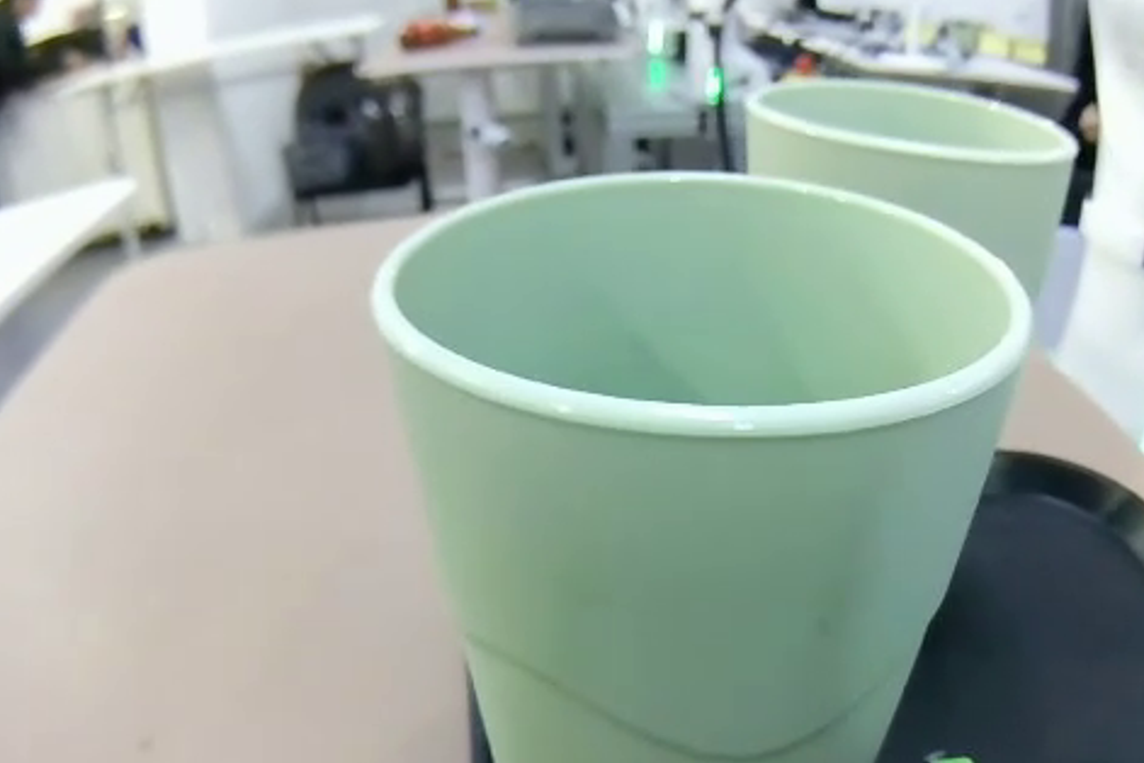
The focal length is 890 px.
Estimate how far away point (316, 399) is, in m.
0.417
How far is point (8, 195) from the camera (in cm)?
304.8
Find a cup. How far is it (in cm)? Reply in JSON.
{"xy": [734, 492], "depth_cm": 8.1}
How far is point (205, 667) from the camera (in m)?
0.272
